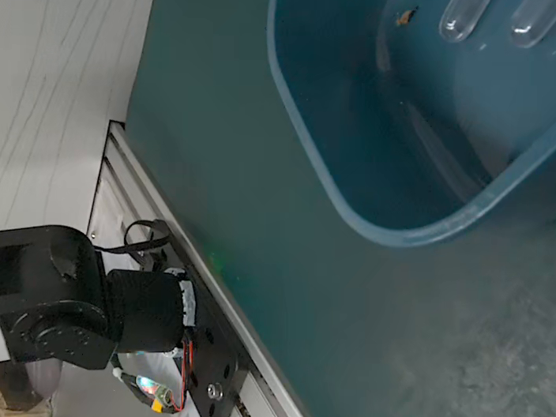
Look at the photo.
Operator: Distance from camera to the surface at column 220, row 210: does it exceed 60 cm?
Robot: no
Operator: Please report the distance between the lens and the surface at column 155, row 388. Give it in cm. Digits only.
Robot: 42.2
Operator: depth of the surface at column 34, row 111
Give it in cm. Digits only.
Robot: 58.3
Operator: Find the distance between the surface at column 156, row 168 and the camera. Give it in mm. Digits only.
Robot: 516
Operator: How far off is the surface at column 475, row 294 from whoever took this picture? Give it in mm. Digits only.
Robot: 229
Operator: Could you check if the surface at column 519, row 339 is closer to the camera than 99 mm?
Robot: no
